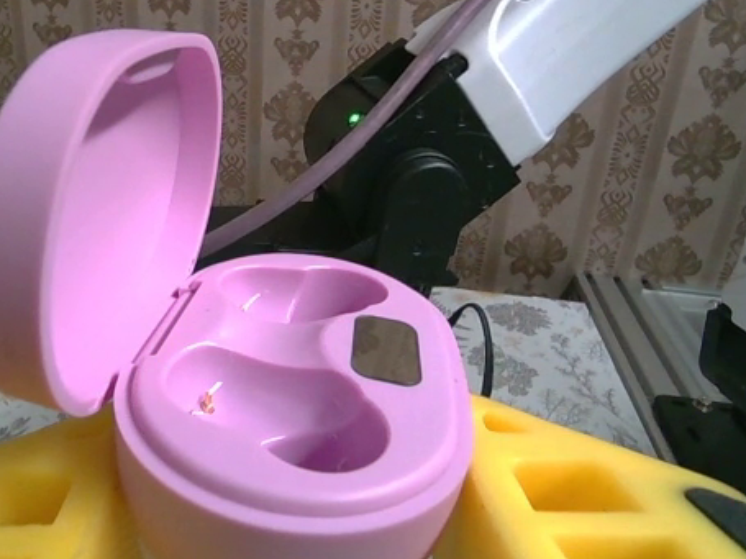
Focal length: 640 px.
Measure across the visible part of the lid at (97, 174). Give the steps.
Physical size ~ 4.0 cm
Opposite edges: (40, 402), (133, 32)
Size in pixels = sqrt((133 - 40)**2 + (402 - 32)**2) = 382 px
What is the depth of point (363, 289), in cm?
9.9
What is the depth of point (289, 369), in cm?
7.5
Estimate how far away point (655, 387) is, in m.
0.538
